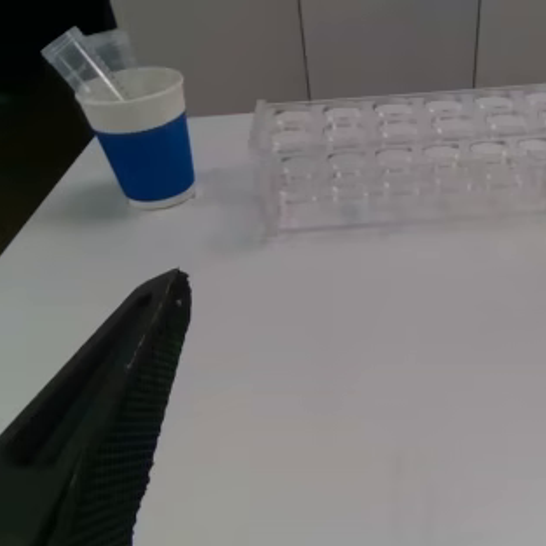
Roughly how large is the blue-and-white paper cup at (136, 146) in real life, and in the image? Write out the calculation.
True size ≈ 10.5 cm
Edges: (127, 70), (144, 205)
Size in the image = √((144 - 127)² + (205 - 70)²) = 136 px
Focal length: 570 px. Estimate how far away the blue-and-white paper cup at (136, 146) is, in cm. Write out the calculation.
Depth = focal length · true size / size in the image = 570 · 10.5 / 136 = 44.0 cm
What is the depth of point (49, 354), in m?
0.335
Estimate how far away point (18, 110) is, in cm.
277.6
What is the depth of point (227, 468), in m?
0.267
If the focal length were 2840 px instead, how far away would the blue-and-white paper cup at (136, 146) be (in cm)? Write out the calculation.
Depth = focal length · true size / size in the image = 2840 · 10.5 / 136 = 219.3 cm
